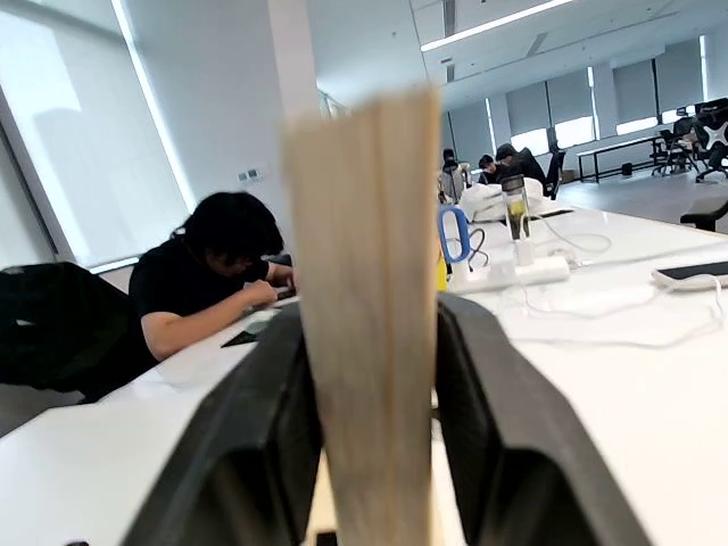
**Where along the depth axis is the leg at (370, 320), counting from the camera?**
2.6 inches

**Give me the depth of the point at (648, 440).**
9.9 inches

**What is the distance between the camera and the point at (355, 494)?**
3.1 inches

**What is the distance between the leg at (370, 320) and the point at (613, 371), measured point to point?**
14.6 inches

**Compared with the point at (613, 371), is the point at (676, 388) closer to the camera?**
yes

